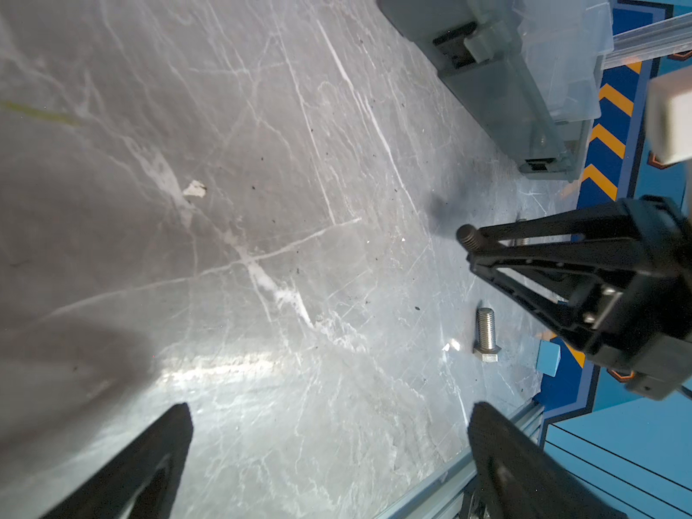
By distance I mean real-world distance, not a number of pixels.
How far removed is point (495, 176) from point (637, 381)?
189mm

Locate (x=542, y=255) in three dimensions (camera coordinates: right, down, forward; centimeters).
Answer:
(11.4, -0.2, 17.4)

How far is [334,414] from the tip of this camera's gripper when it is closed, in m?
0.093

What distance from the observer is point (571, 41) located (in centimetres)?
22.3

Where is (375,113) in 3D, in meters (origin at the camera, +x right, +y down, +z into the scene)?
(0.016, -0.077, 0.164)

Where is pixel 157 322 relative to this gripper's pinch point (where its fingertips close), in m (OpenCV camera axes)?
(-0.063, -0.028, 0.008)

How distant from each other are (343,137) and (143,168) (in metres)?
0.093

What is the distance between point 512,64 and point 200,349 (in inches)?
8.41

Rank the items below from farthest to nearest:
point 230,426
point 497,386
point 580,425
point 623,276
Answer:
point 580,425
point 497,386
point 623,276
point 230,426

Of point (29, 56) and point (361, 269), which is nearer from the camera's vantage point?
point (29, 56)

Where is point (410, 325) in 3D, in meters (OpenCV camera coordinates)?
(0.048, 0.046, 0.225)

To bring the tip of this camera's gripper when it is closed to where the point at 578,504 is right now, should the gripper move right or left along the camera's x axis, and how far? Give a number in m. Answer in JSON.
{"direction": "right", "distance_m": 0.053}

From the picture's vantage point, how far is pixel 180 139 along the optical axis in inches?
3.89

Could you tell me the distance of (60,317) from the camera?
0.084m

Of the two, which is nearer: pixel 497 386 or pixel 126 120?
pixel 126 120

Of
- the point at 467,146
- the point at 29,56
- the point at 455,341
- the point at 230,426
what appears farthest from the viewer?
the point at 455,341

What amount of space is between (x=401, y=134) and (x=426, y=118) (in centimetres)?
3.0

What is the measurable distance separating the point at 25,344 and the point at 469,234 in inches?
8.64

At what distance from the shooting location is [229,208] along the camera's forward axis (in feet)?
0.376

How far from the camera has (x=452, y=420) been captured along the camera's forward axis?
311 mm

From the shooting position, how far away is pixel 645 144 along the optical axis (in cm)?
60.6

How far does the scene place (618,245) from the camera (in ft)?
0.528

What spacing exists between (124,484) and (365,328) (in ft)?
0.454

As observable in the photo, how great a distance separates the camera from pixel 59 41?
0.075m

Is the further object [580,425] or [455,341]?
[580,425]

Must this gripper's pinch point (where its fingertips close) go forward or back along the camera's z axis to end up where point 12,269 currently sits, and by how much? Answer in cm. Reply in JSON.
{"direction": "back", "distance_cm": 2.0}

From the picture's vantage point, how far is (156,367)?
105mm
